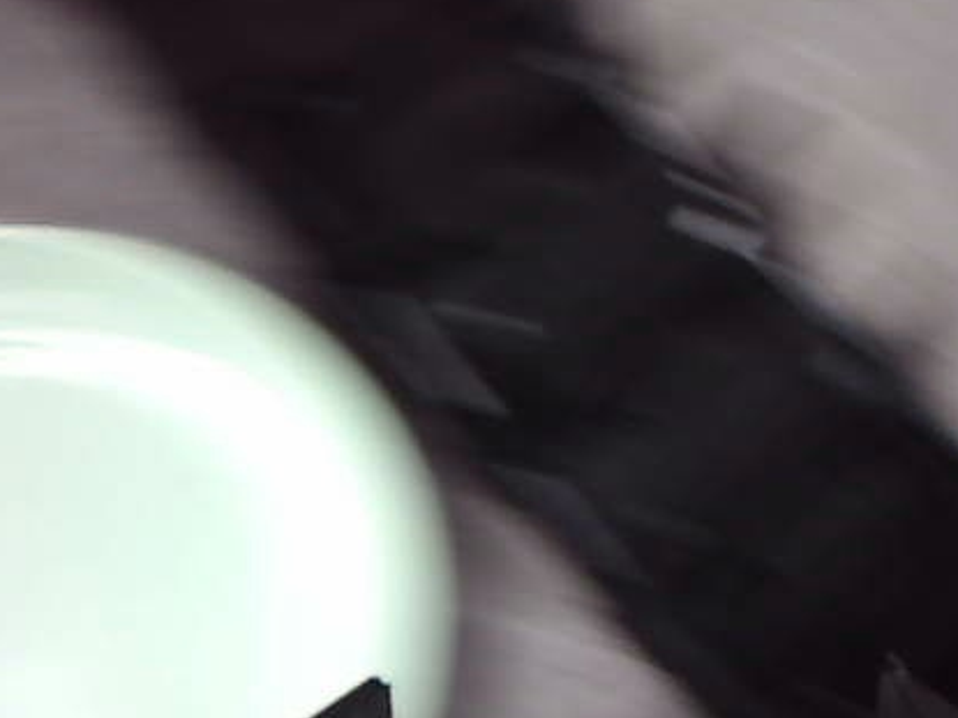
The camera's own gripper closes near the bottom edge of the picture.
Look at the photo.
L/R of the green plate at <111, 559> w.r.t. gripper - Left
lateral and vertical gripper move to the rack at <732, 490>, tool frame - 1.1 inches to the right / 1.6 inches down
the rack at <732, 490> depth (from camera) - 11.5 inches
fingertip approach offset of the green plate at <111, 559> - 5.5 inches
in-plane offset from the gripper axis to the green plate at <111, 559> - 5.3 inches to the left / 2.0 inches down
